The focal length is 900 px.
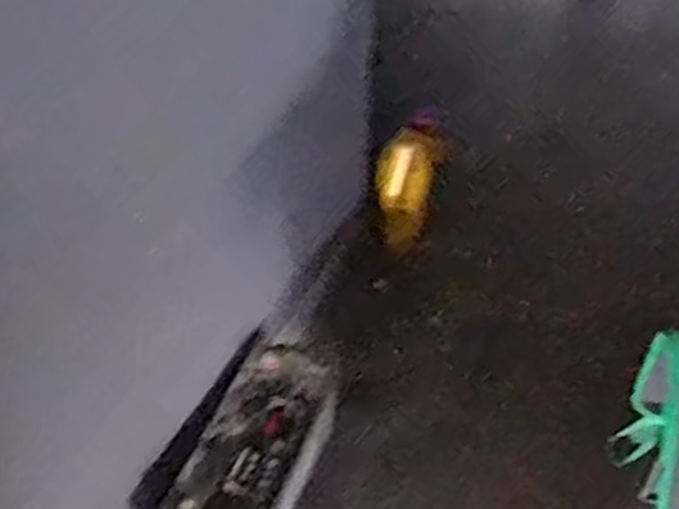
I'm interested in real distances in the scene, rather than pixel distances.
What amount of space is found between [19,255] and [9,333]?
0.404ft

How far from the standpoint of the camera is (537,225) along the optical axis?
70.43 inches

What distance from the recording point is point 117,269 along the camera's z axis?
156.6cm

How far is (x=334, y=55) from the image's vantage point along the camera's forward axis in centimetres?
165.3

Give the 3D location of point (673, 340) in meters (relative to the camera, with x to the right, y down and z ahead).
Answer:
(0.472, 0.121, 1.243)

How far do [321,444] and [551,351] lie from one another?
440mm

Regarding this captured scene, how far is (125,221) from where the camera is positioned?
155.6 centimetres

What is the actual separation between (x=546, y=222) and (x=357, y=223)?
38.8 centimetres

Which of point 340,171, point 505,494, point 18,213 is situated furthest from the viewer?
point 340,171

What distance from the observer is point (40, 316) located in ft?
4.780

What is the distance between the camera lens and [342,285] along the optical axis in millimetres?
1881

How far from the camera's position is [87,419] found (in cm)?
148.2

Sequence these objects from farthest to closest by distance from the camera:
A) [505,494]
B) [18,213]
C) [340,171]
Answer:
1. [340,171]
2. [505,494]
3. [18,213]

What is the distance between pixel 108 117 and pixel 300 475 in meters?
0.668

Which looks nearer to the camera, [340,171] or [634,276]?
[634,276]

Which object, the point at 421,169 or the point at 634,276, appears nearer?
the point at 634,276

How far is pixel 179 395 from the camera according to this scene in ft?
5.173

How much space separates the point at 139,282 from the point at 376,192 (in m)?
0.625

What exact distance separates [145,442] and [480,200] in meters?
0.814

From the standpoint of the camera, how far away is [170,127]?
1572 mm

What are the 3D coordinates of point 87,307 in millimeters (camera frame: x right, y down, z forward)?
(-412, 88, 1515)

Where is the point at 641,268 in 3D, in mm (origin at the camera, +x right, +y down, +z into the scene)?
(520, 23, 1527)
